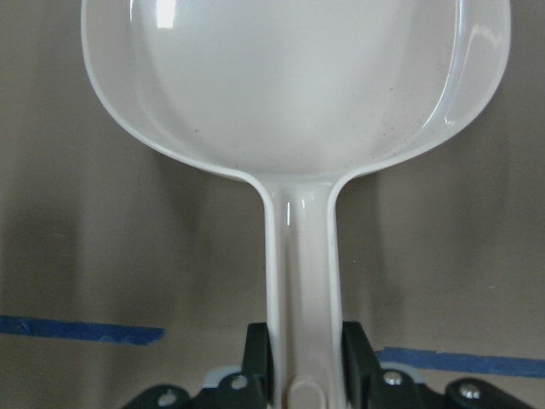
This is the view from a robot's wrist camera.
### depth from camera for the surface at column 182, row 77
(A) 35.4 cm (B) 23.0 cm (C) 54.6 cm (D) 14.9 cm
B

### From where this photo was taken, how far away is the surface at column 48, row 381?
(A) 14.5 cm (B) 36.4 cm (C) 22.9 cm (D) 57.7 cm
C

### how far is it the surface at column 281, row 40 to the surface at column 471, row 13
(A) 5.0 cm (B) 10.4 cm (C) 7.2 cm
B

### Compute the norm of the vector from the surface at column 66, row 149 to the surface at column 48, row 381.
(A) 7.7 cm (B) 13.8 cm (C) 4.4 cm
B

